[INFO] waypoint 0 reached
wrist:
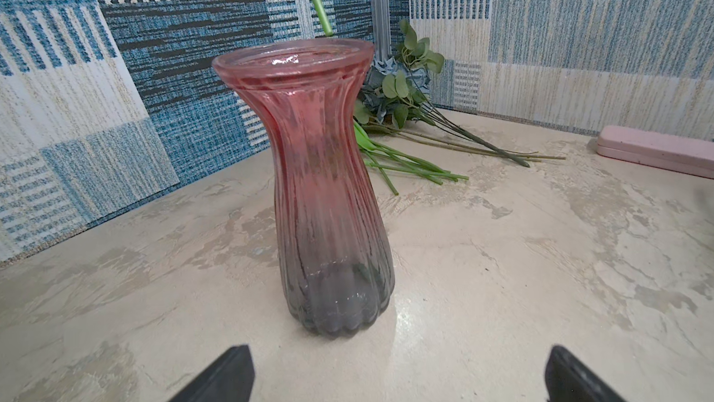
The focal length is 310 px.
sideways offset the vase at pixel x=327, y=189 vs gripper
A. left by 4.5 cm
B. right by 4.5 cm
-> A. left by 4.5 cm
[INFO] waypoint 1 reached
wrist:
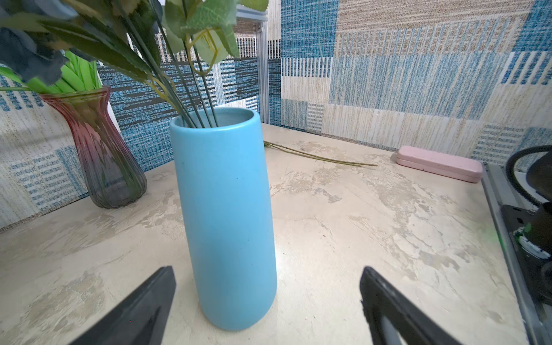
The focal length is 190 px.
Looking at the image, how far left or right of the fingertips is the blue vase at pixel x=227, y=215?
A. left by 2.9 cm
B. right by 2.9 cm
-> A. left by 2.9 cm
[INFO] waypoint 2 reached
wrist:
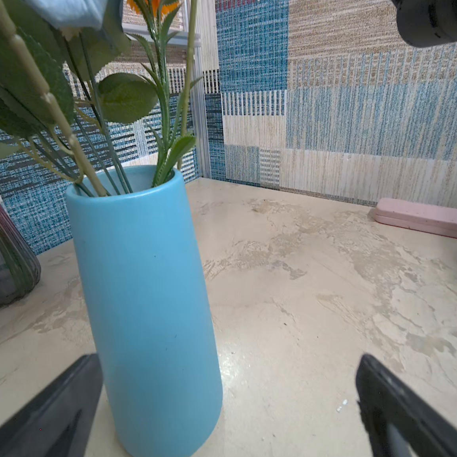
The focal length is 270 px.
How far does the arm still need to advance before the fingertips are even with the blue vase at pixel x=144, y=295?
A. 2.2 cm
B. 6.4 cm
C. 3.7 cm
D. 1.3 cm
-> B. 6.4 cm
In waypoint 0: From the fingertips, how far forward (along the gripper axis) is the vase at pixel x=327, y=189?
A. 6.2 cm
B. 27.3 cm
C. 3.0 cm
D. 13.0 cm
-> D. 13.0 cm
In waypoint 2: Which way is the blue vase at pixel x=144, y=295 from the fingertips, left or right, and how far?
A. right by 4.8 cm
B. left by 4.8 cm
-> B. left by 4.8 cm
